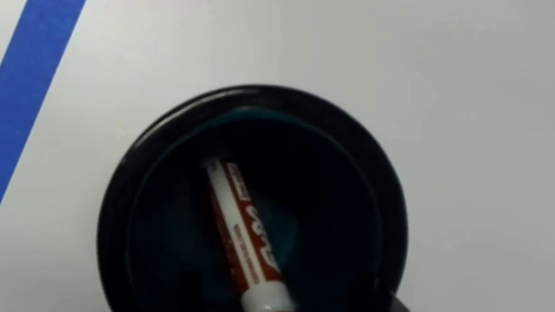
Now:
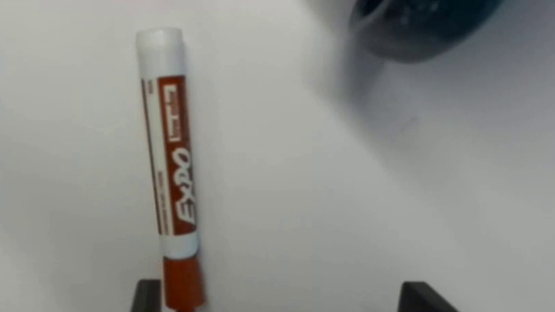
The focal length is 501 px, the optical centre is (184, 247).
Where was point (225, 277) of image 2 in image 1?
out of view
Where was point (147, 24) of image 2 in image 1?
out of view
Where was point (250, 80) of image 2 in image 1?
out of view
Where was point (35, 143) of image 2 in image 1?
out of view
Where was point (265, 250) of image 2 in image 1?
out of view
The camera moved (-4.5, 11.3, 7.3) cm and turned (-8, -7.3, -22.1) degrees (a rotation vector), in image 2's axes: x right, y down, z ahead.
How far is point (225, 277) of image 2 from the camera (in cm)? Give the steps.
In image 1: out of view, so can't triangulate
Depth ≈ 23.0 cm
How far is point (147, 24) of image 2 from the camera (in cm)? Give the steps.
In image 1: out of view, so can't triangulate
Depth ≈ 20.1 cm
